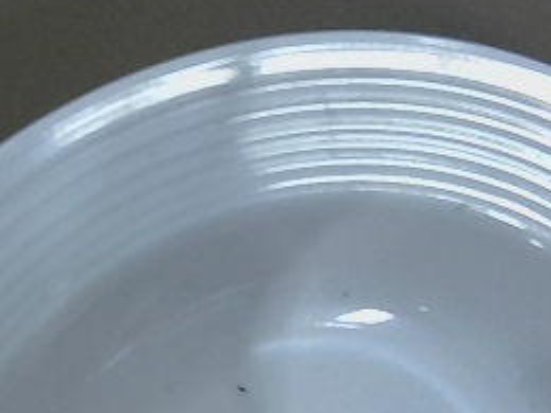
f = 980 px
### Checking: how far is the plate at (x=371, y=119) from my camera right now?
17.6 centimetres

### Range to the point at (x=335, y=90)?
17.3 centimetres

### Find the distance between the point at (x=469, y=20) and the camera.
21.5 centimetres

### From the camera, how far is the point at (x=501, y=87)?
17.9 centimetres

### depth from camera for the point at (x=54, y=28)
19.5 centimetres

### What's the length of the vector from the plate at (x=371, y=119) to the point at (x=335, y=90)?
0.9 centimetres

### Estimate depth: the point at (x=70, y=70).
19.6 centimetres

